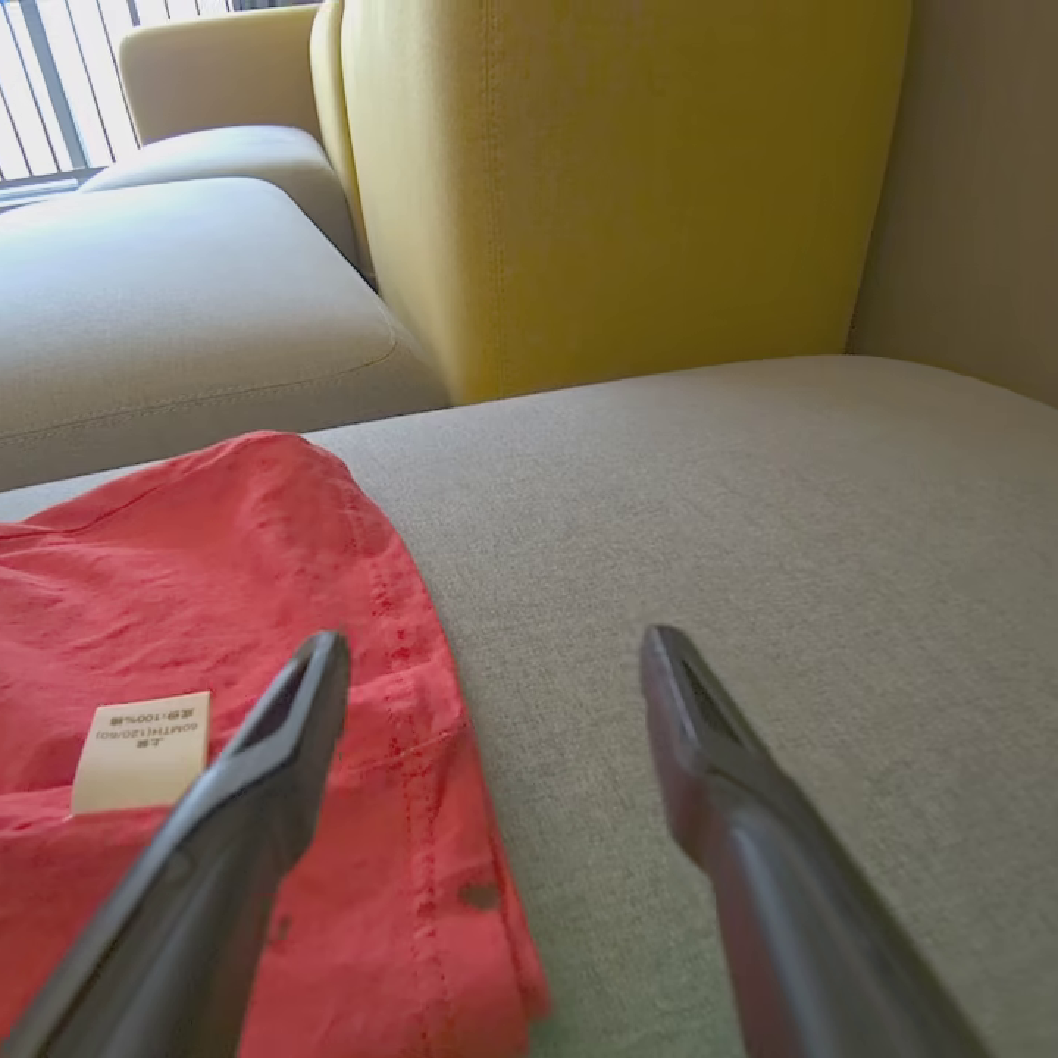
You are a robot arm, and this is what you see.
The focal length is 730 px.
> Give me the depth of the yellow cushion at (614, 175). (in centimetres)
46.0 centimetres
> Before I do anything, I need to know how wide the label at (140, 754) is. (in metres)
0.028 metres
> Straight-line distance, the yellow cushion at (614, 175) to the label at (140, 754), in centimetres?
45.5 centimetres
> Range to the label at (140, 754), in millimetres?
158 millimetres
